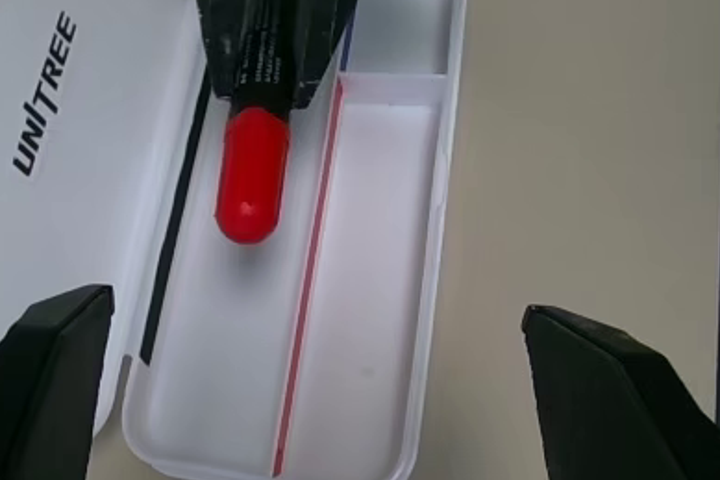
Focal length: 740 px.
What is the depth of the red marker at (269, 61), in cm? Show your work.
Real size ≈ 1.5 cm
Opposite edges: (240, 58), (295, 65)
Size in pixels = √((295 - 240)² + (65 - 58)²) = 55 px
Distance from the camera = focal length · real size / size in pixels = 740 · 1.5 / 55 = 20.2 cm
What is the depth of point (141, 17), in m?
0.246
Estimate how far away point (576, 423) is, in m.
0.103
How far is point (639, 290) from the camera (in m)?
0.214
